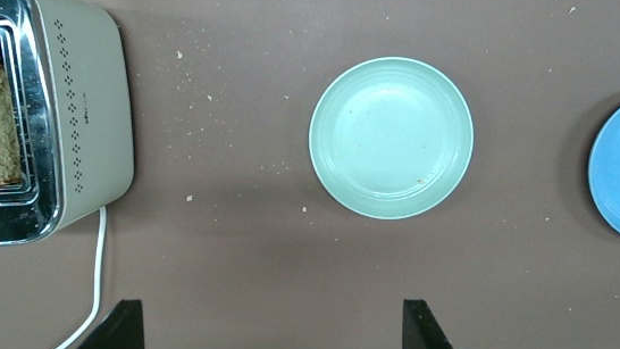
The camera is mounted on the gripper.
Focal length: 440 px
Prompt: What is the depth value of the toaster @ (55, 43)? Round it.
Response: Somewhere near 40cm.

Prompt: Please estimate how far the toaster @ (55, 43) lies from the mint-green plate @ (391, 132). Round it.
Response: That's roughly 38cm.

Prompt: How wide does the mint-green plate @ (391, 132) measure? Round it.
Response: 20cm or so.

